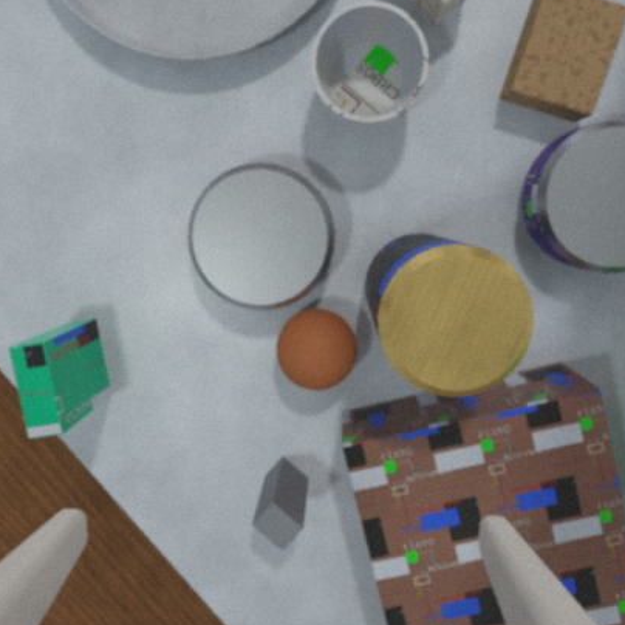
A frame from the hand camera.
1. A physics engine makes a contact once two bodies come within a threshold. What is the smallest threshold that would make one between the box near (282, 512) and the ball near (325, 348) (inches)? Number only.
2.2
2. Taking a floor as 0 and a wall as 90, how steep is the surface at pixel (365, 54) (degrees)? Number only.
0
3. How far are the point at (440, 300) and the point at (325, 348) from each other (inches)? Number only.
3.9
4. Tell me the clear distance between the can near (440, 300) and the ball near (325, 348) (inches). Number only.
0.6
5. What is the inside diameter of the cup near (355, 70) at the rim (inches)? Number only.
2.2
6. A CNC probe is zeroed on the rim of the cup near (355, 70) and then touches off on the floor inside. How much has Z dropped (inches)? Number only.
1.7
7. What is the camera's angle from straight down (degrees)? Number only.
10
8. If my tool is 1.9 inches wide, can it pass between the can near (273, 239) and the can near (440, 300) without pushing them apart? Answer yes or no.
no
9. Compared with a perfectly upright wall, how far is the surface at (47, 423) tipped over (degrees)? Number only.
90
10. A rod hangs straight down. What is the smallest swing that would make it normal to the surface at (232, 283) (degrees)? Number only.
0
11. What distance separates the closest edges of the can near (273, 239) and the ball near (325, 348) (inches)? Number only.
0.3
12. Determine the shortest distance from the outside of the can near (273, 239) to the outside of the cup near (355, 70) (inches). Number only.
1.5
